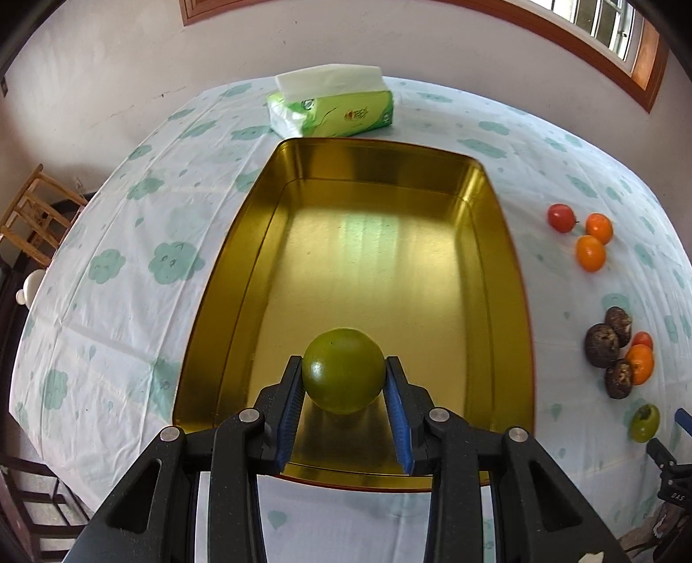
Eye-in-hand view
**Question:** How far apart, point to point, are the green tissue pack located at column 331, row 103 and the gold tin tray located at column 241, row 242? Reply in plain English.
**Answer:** Measured in 3D, the distance from the green tissue pack located at column 331, row 103 to the gold tin tray located at column 241, row 242 is 7.7 inches.

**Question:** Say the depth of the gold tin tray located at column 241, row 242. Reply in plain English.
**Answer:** The estimated depth of the gold tin tray located at column 241, row 242 from the camera is 6.5 inches.

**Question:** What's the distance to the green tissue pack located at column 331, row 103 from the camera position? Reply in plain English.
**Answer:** The distance from the camera to the green tissue pack located at column 331, row 103 is 9.8 inches.

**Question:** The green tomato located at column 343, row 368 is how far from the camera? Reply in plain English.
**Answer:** The range from the camera to the green tomato located at column 343, row 368 is 3.9 inches.

